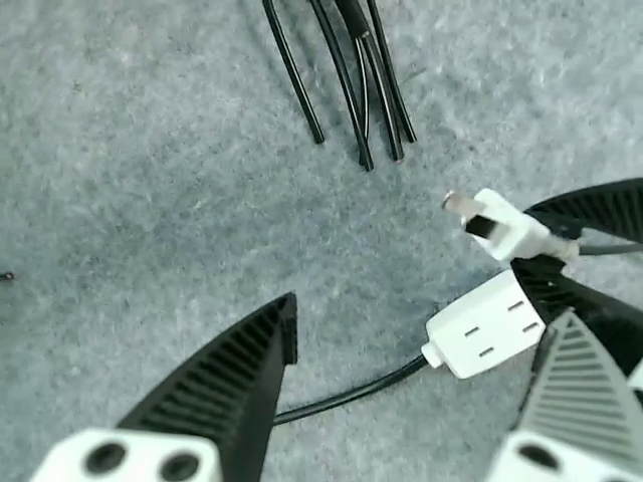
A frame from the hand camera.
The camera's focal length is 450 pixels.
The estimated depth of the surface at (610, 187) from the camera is 135 millimetres.
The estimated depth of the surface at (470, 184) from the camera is 210 millimetres.
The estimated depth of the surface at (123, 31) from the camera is 216 millimetres.
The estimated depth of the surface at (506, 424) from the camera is 226 millimetres.
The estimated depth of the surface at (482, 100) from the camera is 204 millimetres.
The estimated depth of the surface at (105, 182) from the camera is 228 millimetres.
